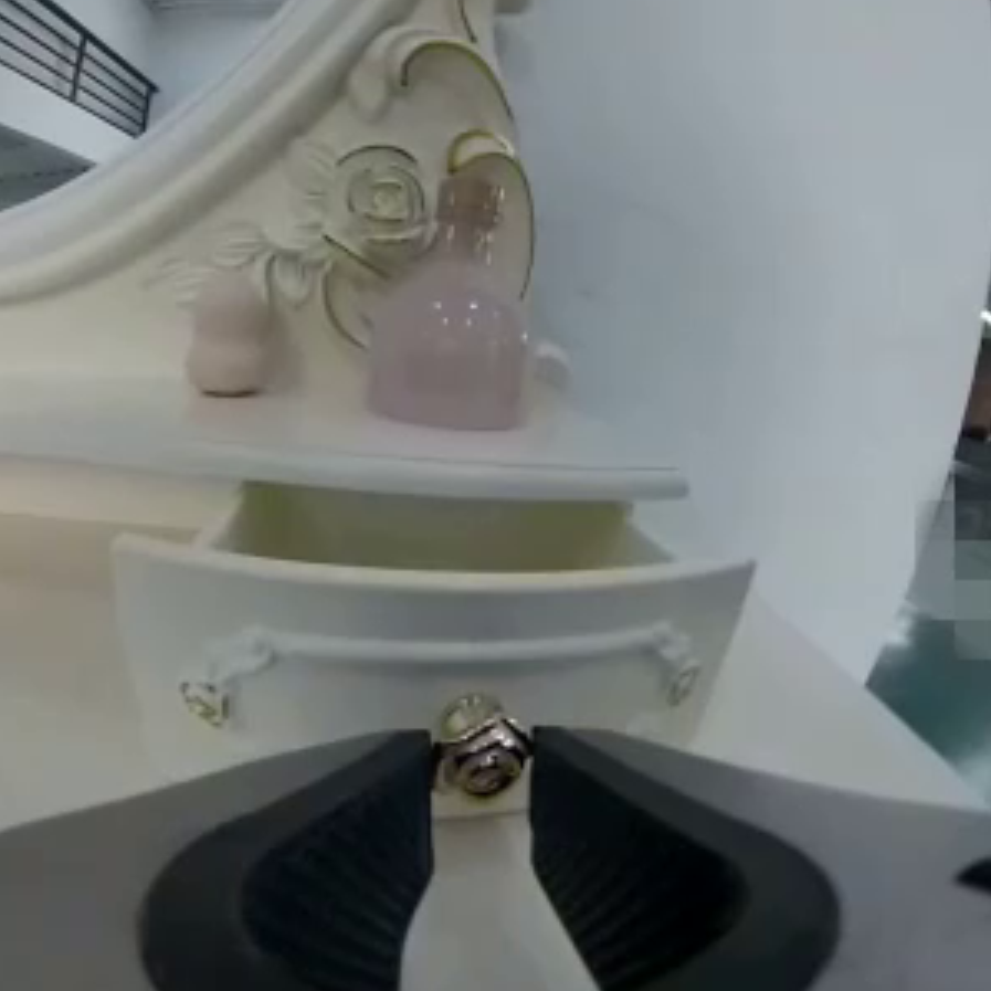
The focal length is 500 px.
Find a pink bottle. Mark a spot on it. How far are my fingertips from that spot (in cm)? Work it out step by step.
Where the fingertips would meet: pixel (508, 706), depth ~ 11.0 cm
Pink bottle: pixel (449, 333), depth ~ 20.0 cm
Forward = object depth - fingertip depth = 20.0 - 11.0 = 9.0 cm
Right of the fingertips ~ -1.8 cm
Down from the fingertips ~ -11.3 cm
Straight-line distance = sqrt(forward**2 + right**2 + down**2) = sqrt(9.0**2 + (-1.8)**2 + (-11.3)**2) = 14.6 cm
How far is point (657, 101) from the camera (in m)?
0.296
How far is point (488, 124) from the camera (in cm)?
23.5
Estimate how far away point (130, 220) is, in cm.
21.3
